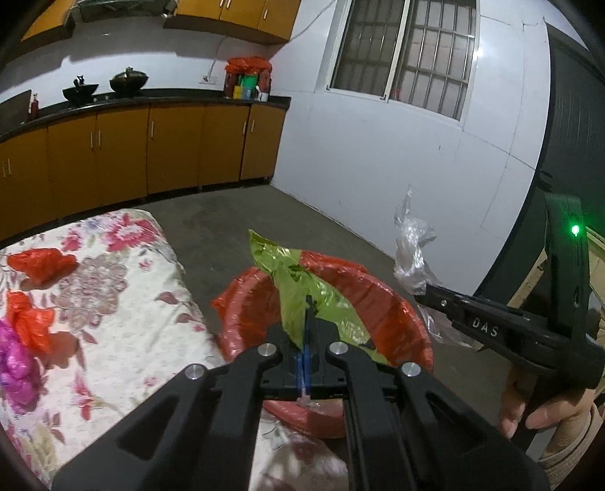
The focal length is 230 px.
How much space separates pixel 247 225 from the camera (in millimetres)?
1484

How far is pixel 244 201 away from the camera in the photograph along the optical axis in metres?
1.76

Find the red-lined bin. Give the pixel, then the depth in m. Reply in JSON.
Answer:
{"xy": [393, 298], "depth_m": 0.360}

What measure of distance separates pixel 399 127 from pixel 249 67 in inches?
57.61

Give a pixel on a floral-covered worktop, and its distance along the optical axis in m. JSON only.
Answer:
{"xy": [113, 302], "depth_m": 0.215}

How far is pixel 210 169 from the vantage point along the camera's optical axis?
166.7 cm

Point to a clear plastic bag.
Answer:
[411, 249]

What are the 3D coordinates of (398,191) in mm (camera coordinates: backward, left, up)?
(-1359, -617, 352)

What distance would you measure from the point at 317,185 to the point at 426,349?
5.517 ft

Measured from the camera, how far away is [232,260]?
1156 mm

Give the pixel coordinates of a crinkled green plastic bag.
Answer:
(302,279)

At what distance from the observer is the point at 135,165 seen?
1214mm

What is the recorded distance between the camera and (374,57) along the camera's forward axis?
1.32m

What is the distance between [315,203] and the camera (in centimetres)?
188.6

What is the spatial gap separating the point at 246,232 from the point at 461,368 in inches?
56.04

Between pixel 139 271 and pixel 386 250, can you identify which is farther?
pixel 386 250

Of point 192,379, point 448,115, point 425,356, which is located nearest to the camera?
point 192,379

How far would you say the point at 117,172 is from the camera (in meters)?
1.13

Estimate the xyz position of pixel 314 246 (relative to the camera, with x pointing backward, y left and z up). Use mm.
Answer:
(-1429, -83, 2)

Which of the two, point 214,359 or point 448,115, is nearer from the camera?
point 214,359

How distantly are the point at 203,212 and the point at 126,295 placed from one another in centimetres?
138.6
